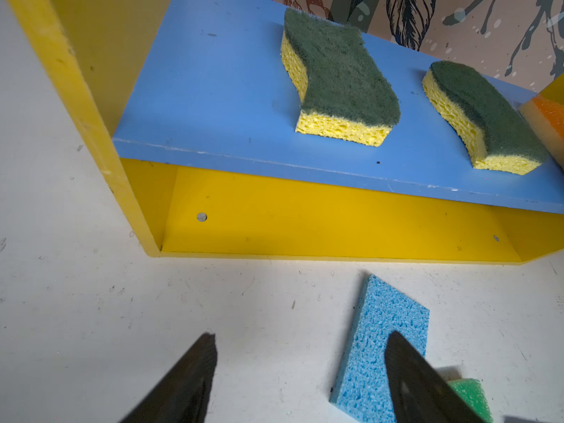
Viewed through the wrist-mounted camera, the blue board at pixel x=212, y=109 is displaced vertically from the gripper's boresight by 0.07m up.
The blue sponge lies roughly 0.19m from the fingertips.
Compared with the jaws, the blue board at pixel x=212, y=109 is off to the left.
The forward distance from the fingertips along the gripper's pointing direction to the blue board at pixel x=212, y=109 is 0.09m.
